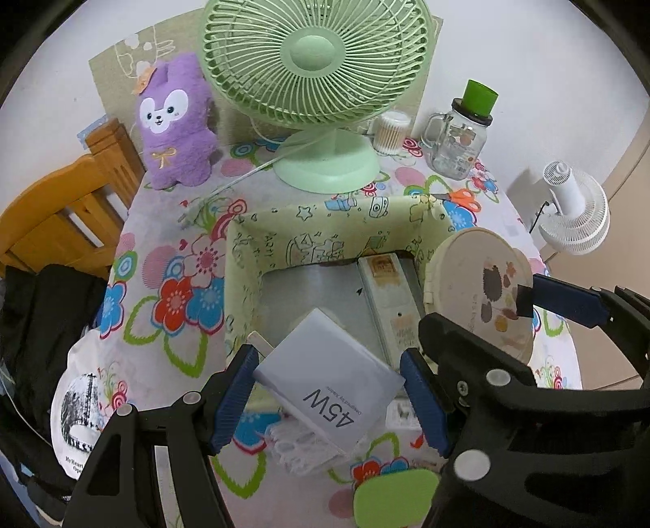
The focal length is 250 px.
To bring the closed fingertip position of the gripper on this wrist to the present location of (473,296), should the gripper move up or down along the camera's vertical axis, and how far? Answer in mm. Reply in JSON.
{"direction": "up", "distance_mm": 29}

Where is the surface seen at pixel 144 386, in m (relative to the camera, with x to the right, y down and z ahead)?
(-0.209, 0.117, 0.210)

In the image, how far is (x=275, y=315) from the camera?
0.250 metres

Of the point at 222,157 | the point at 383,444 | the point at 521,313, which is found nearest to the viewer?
the point at 521,313

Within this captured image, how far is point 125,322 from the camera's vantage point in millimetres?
240

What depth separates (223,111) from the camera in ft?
1.085

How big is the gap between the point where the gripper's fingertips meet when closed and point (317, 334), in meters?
0.024

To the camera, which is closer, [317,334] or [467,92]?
[317,334]

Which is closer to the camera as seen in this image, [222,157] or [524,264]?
[524,264]

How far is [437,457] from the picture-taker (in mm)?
197

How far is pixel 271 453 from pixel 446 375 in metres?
0.205

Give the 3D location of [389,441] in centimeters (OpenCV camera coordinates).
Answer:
(6.2, 15.7, 20.7)

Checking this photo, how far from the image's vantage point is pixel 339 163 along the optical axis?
345 mm

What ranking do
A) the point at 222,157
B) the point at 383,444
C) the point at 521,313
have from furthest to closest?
1. the point at 222,157
2. the point at 383,444
3. the point at 521,313

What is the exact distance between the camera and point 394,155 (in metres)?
0.403

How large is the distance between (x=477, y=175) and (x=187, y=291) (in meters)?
0.545

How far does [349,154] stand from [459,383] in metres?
0.373

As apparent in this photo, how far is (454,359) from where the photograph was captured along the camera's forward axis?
7.2 cm

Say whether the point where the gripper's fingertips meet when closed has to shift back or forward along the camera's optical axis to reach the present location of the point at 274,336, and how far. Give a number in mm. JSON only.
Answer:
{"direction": "forward", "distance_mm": 110}

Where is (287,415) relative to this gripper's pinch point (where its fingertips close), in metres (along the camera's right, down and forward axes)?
(-0.038, 0.092, 0.084)

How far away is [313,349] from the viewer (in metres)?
0.107

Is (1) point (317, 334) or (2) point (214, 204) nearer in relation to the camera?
(1) point (317, 334)

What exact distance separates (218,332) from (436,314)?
8.97 inches

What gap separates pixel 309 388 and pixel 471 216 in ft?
1.238

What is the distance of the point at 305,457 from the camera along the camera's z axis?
184 millimetres

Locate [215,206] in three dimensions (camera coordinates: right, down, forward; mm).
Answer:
(-163, -112, 324)

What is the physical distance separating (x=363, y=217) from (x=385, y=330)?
10.6 centimetres
